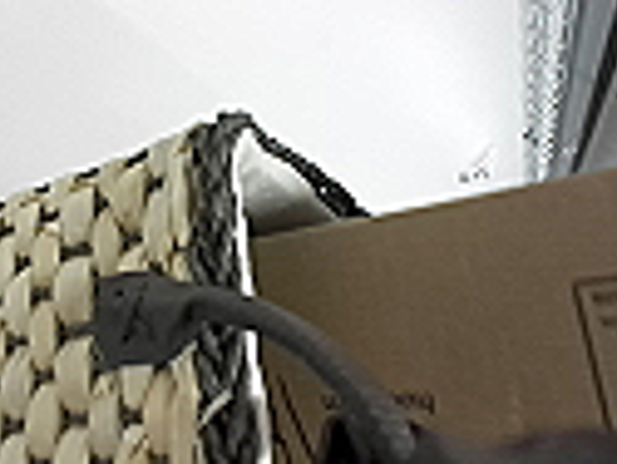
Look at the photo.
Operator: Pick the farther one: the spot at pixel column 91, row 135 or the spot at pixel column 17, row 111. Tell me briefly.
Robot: The spot at pixel column 91, row 135 lies farther out.
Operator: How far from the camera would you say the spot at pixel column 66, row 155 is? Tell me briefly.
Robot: Looks like 51.2 cm.
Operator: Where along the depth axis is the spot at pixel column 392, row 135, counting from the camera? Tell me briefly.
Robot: It's roughly 100.8 cm from the lens.
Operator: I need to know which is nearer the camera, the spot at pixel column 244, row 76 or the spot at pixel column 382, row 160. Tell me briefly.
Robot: That's the spot at pixel column 244, row 76.
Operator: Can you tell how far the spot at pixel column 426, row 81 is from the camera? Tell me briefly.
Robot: 95.1 cm from the camera.
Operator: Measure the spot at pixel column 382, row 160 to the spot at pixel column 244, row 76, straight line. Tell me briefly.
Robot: Around 51.8 cm, point to point.
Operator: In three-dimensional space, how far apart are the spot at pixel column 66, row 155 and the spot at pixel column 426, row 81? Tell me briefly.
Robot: Approximately 72.7 cm.
